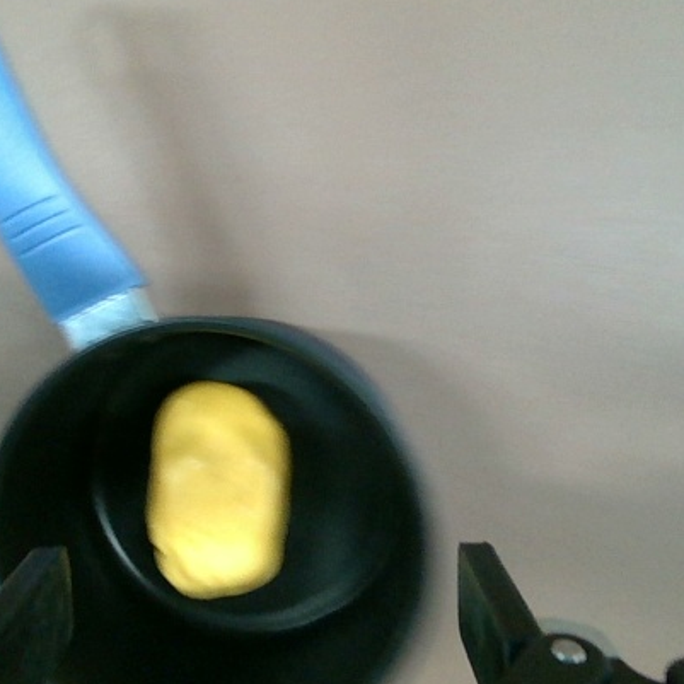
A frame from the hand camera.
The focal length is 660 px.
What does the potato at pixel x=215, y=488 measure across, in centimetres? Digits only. 6.1
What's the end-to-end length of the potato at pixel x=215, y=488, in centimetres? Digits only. 9.2
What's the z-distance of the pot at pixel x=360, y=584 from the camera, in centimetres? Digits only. 30.1
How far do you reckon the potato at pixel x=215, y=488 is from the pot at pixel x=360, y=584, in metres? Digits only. 0.085
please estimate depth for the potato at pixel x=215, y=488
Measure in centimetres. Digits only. 27.4
